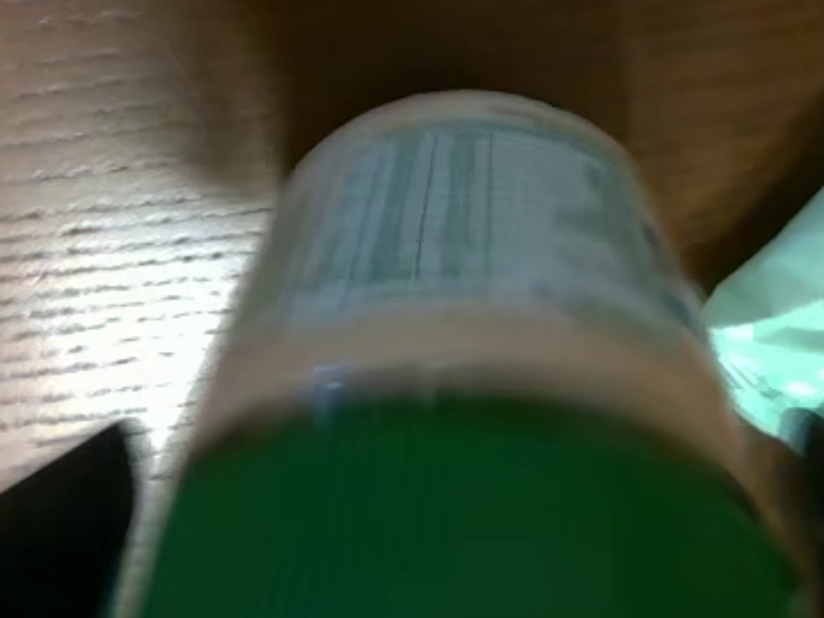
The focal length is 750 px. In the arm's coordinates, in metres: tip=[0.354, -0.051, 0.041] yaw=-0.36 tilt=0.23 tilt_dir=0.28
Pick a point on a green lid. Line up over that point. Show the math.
Green lid: at (397, 511)
Spot straight below the gripper: (404, 314)
Gap right in the image ≈ -0.010 m
Gap up in the image ≈ 0.023 m, ignoring height (the point only appears below the landing spot because of the viewpoint)
Image right, in the arm's axes = (cos(yaw), sin(yaw)) = (cos(-0.36), sin(-0.36)) = (0.936, -0.352)
Image up, in the arm's axes = (-sin(yaw), cos(yaw)) = (0.352, 0.936)
Move = gap right × image right + gap up × image up = -0.010 × (0.936, -0.352) + 0.023 × (0.352, 0.936) = (-0.001, 0.025) m
Goal = tip + move = (0.354, -0.051) + (-0.001, 0.025) = (0.353, -0.026) m
Length of the move = √((-0.001)² + 0.025²) = 0.025 m
Lined up to begin with (within 0.02 m)? 0.025 ≥ 0.02, so no
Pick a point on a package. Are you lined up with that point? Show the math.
Package: at (804, 307)
Spot straight below the gripper: (404, 314)
Gap right in the image ≈ 0.071 m
Gap up in the image ≈ 0.005 m
Image right, in the arm's axes = (cos(yaw), sin(yaw)) = (cos(-0.36), sin(-0.36)) = (0.936, -0.352)
Image up, in the arm's axes = (-sin(yaw), cos(yaw)) = (0.352, 0.936)
Move = gap right × image right + gap up × image up = 0.071 × (0.936, -0.352) + 0.005 × (0.352, 0.936) = (0.068, -0.020) m
Goal = tip + move = (0.354, -0.051) + (0.068, -0.020) = (0.422, -0.071) m
Length of the move = √(0.068² + (-0.020)²) = 0.071 m
Lined up (within 0.02 m)? 0.071 ≥ 0.02, so no
